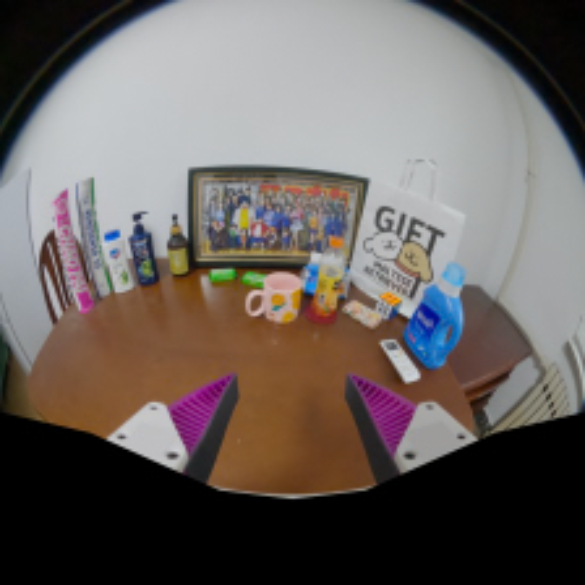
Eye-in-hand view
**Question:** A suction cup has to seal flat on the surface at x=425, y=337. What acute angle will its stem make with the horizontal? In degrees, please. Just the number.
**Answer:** 2

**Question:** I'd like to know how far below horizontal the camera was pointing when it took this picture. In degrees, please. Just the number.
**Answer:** 34

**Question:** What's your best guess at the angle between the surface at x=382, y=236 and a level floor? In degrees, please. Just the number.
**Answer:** 86

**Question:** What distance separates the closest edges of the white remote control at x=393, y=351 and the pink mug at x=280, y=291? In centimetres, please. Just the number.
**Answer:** 22.3

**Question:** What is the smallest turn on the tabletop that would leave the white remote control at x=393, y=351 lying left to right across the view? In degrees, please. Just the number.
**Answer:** 81

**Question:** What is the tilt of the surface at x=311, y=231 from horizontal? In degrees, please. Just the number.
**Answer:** 79

